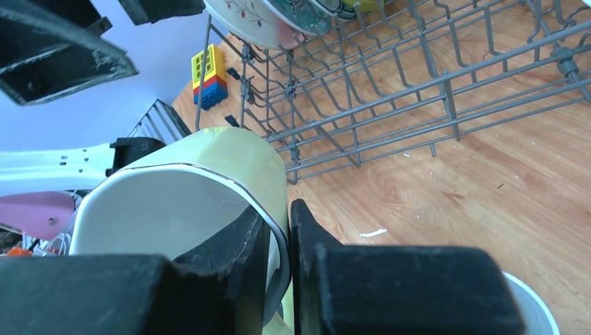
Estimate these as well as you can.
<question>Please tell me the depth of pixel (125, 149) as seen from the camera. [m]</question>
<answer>0.446 m</answer>
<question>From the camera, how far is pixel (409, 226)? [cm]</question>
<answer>34.6 cm</answer>
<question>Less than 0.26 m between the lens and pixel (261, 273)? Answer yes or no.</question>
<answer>yes</answer>
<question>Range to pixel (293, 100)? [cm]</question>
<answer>50.5 cm</answer>
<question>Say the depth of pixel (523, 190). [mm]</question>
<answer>302 mm</answer>
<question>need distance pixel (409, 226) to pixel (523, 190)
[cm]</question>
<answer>11.8 cm</answer>
